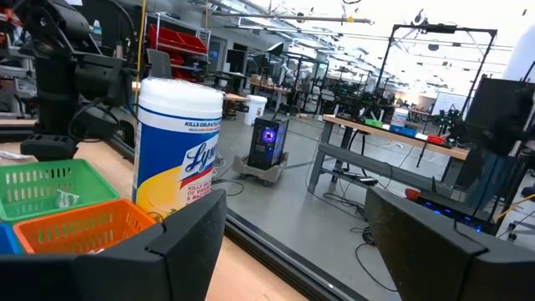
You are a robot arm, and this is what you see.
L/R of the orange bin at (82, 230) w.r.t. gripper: left
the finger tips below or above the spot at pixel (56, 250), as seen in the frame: above
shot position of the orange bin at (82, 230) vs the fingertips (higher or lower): lower
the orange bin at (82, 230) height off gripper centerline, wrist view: down by 14 centimeters
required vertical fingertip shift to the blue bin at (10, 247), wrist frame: down by 12 centimeters
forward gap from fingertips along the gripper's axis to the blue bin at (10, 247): 11 centimeters
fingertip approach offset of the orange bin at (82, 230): 17 centimeters
